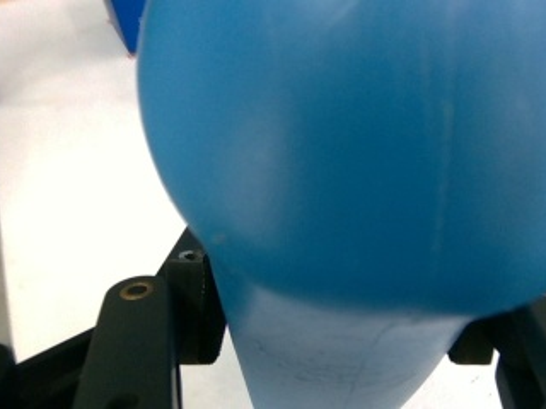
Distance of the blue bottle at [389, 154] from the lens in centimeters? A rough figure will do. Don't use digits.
Four centimetres.
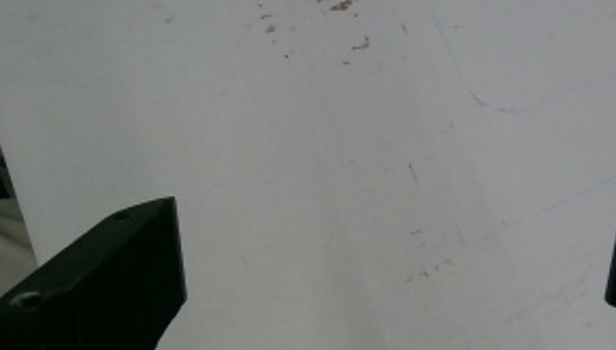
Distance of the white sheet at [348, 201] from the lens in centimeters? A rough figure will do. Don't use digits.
Thirty-one centimetres.
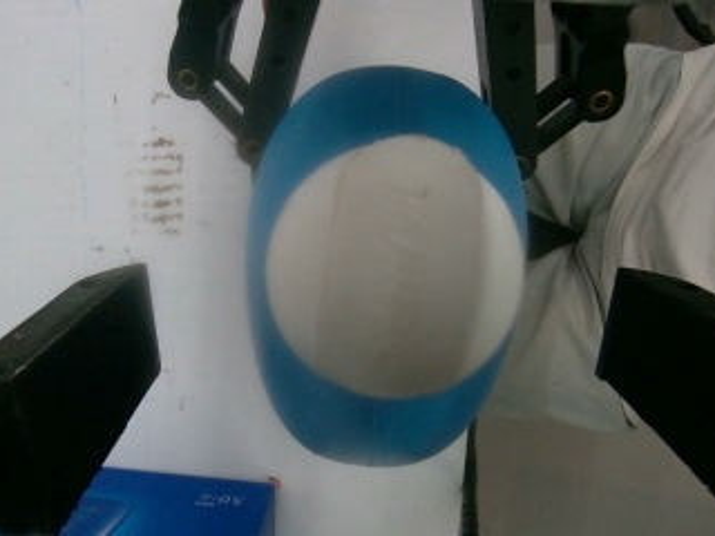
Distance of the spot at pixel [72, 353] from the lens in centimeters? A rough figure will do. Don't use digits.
Eight centimetres.
